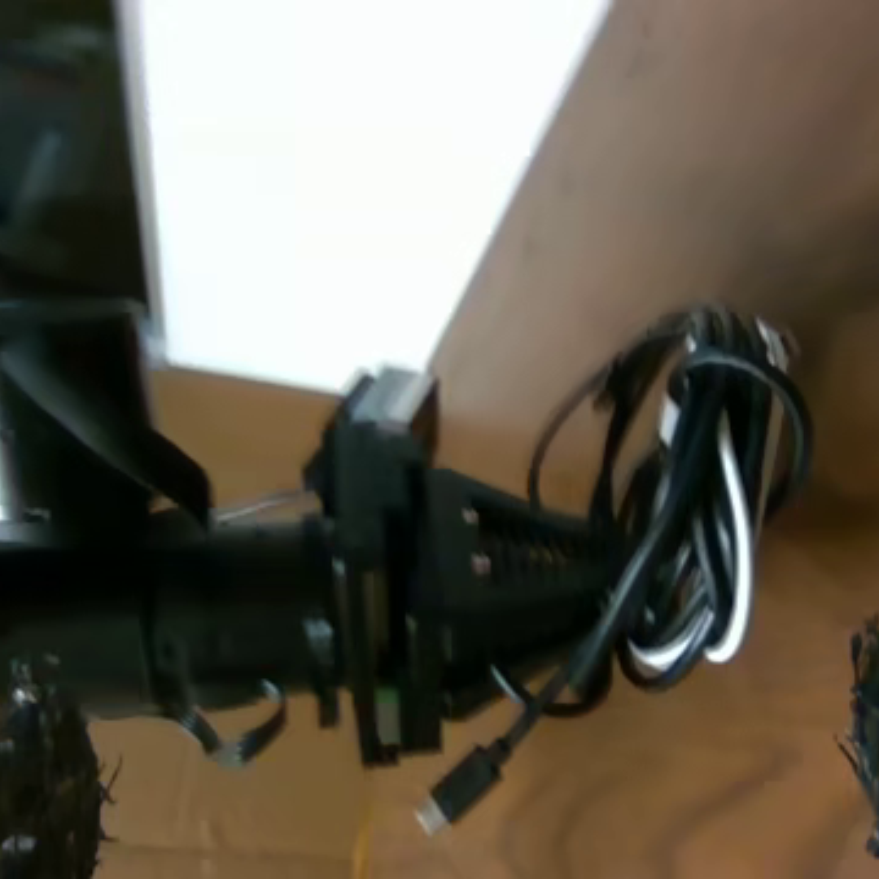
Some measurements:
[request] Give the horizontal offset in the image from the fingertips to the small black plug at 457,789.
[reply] Lining my fingers up with the small black plug at 457,789 takes a sideways move of 0.003 m right.
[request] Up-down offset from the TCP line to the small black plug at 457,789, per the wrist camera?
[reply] Relative to where the jaws point in the wrist view, the small black plug at 457,789 is 0.102 m down.
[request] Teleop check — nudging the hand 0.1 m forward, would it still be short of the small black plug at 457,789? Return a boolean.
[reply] false
